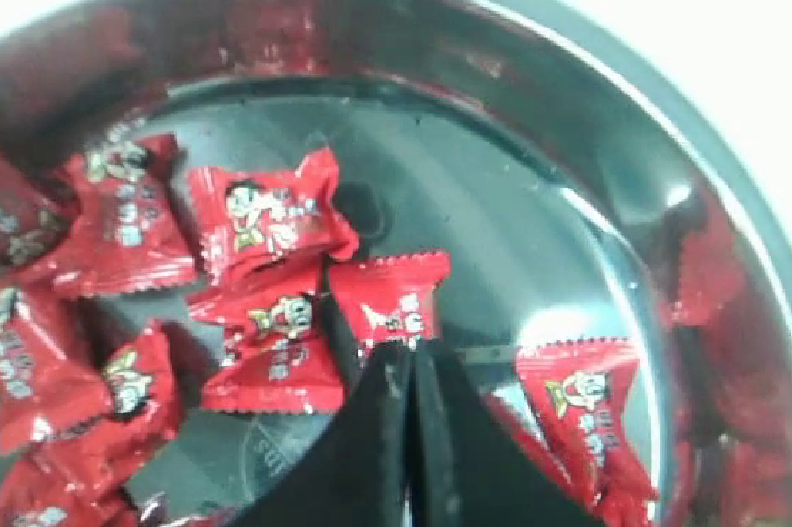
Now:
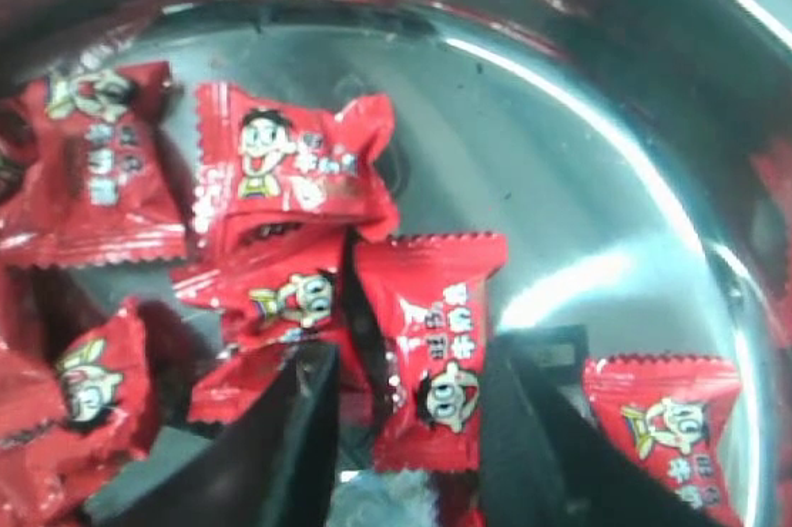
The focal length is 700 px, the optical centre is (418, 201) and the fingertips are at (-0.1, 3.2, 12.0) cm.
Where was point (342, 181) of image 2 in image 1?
[308, 220]
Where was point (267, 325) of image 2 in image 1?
[262, 337]
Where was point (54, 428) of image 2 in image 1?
[103, 419]
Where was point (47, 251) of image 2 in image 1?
[90, 284]
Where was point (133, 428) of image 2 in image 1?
[164, 415]
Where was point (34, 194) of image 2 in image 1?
[79, 241]
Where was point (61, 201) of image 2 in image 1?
[99, 245]
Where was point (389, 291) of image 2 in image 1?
[357, 304]
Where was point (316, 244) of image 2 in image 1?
[299, 272]
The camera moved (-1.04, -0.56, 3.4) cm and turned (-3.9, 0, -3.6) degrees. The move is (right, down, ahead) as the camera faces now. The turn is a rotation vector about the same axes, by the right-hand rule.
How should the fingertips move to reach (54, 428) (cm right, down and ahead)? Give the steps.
Same point in image 1: (103, 419)
Lens distortion: small
With the camera's turn undone = (103, 419) rotated by (3.9, 0, 3.6) degrees = (97, 348)
Disparity in y = 348 − 428 = -80 px
Pixels from centre = 348 − 201 = 147 px
Depth = (focal length × move down − pixels from centre × move ahead) ÷ disparity = (700 × (-0.56) − 147 × 3.4) ÷ (-80) = (-392 − 499.8) ÷ (-80) = -891.8 ÷ (-80) = 11.1 cm
Right of the camera = (x − centre x) × depth ÷ focal length = (54 − 418) × 11.1 ÷ 700 = -5.8 cm
Down from the camera = (y − centre y) × depth ÷ focal length = (428 − 201) × 11.1 ÷ 700 = 3.6 cm
Offset = (right, down, depth) − fingertips = (-5.8, 3.6, 11.1) − (-0.1, 3.2, 12.0) = (-5.7, 0.4, -0.9) cm
If I closed now, would that point be between the fingertips? no
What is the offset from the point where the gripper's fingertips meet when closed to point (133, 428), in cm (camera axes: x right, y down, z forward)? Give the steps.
Same point in image 1: (164, 415)
Lens distortion: small
With the camera's turn undone = (164, 415) rotated by (3.9, 0, 3.6) degrees = (157, 348)
Disparity in y = 348 − 428 = -80 px
Pixels from centre = 348 − 201 = 147 px
Depth = (focal length × move down − pixels from centre × move ahead) ÷ disparity = (700 × (-0.56) − 147 × 3.4) ÷ (-80) = (-392 − 499.8) ÷ (-80) = -891.8 ÷ (-80) = 11.1 cm
Right of the camera = (x − centre x) × depth ÷ focal length = (133 − 418) × 11.1 ÷ 700 = -4.5 cm
Down from the camera = (y − centre y) × depth ÷ focal length = (428 − 201) × 11.1 ÷ 700 = 3.6 cm
Offset = (right, down, depth) − fingertips = (-4.5, 3.6, 11.1) − (-0.1, 3.2, 12.0) = (-4.4, 0.4, -0.9) cm
If I closed now, would that point be between the fingertips? maybe
